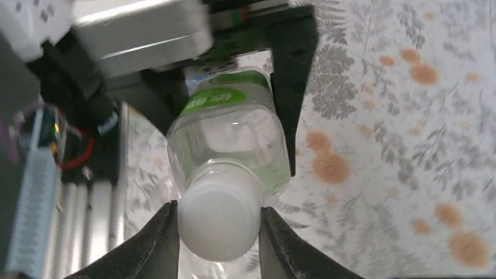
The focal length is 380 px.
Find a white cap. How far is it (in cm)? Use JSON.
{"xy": [218, 214], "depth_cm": 14.0}
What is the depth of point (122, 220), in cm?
44.3
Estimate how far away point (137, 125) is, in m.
0.51
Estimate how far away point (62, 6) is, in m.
0.37
